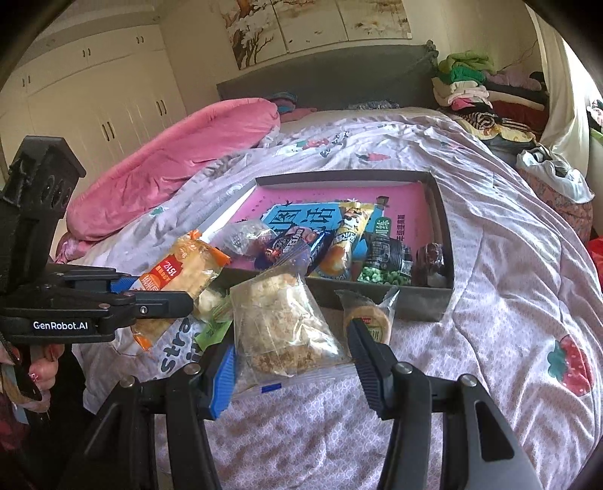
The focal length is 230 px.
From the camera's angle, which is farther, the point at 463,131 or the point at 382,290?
the point at 463,131

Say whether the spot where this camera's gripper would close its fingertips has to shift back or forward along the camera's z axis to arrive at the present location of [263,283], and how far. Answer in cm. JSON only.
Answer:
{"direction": "back", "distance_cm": 2.3}

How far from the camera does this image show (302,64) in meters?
1.536

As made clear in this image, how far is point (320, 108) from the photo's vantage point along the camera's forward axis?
1759 mm

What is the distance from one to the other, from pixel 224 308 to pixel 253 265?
0.060 metres

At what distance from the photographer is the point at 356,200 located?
1.018 ft

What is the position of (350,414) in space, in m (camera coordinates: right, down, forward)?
(0.033, 0.097, 0.123)

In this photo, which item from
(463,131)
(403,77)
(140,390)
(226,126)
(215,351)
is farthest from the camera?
(403,77)

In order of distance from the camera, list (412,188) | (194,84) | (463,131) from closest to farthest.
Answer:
(412,188) → (463,131) → (194,84)

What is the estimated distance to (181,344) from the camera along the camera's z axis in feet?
0.644

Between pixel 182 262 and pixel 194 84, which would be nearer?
pixel 182 262

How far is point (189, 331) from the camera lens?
0.672 ft

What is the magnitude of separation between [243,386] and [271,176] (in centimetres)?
36.2

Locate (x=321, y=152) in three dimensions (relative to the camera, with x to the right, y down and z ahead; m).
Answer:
(0.055, -0.273, 0.521)

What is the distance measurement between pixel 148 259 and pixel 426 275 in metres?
0.379

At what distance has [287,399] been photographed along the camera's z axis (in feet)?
0.466

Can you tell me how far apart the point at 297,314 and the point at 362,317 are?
0.225 ft

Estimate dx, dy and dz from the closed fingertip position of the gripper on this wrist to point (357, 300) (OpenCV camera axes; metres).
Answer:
(0.039, -0.011, 0.026)

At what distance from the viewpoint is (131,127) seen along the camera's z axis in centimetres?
165.2

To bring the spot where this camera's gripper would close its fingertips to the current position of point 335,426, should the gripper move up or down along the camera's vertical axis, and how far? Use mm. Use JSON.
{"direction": "down", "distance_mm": 66}

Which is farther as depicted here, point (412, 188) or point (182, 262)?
point (412, 188)

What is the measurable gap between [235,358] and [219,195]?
1.246 ft

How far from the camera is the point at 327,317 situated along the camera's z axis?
7.38 inches

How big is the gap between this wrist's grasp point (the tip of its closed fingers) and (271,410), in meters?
0.069

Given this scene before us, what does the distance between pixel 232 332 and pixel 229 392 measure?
30mm

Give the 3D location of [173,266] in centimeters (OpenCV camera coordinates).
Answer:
(-9.1, 0.2, 15.0)

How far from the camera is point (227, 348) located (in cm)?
9.0
